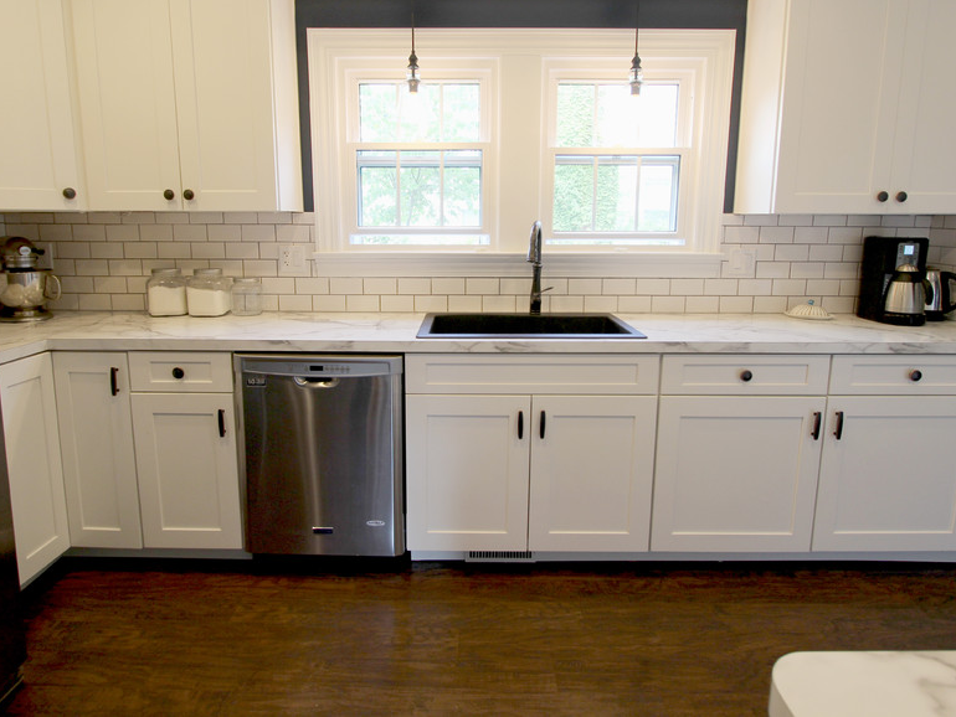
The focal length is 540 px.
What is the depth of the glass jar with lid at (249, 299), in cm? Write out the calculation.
Opposite edges: (247, 277), (247, 315)
Real span: about 16.9 cm
Span in pixels = 315 - 277 = 38 px
Distance from the camera = focal length * real span / span in pixels = 540 * 16.9 / 38 = 240.2 cm
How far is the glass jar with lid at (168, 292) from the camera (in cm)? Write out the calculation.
Opposite edges: (166, 268), (166, 316)
Real span: about 21.0 cm
Span in pixels = 316 - 268 = 48 px
Distance from the camera = focal length * real span / span in pixels = 540 * 21.0 / 48 = 236.2 cm
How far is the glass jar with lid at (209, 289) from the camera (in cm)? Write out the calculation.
Opposite edges: (209, 268), (209, 317)
Real span: about 21.0 cm
Span in pixels = 317 - 268 = 49 px
Distance from the camera = focal length * real span / span in pixels = 540 * 21.0 / 49 = 231.4 cm
